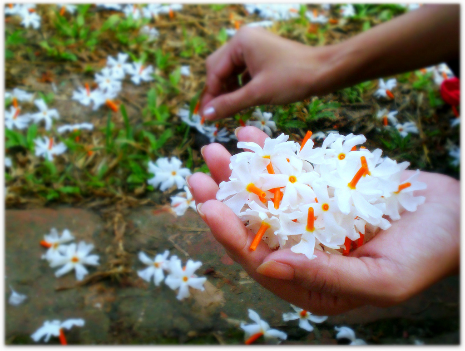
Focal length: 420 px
(1) Check whether the distance from the camera to the pile of white flower at (x=317, y=193) is below 0.35 m.
a) No
b) Yes
Solution: b
(2) Check whether the distance from the camera to the spot at (x=357, y=169) is below 0.1 m.
a) Yes
b) No
Solution: b
(3) Check whether the distance from the camera to the spot at (x=325, y=168) is below 0.3 m.
a) Yes
b) No
Solution: a
(4) Check whether the distance from the camera to the spot at (x=357, y=207) is below 0.09 m.
a) Yes
b) No
Solution: b
(5) Check whether the distance from the camera to the spot at (x=249, y=183) is below 0.12 m.
a) Yes
b) No
Solution: b
(6) What's the spatial distance between the spot at (x=249, y=183) and the pile of white flower at (x=317, y=193)?
a) 0.038 m
b) 0.061 m
Solution: a
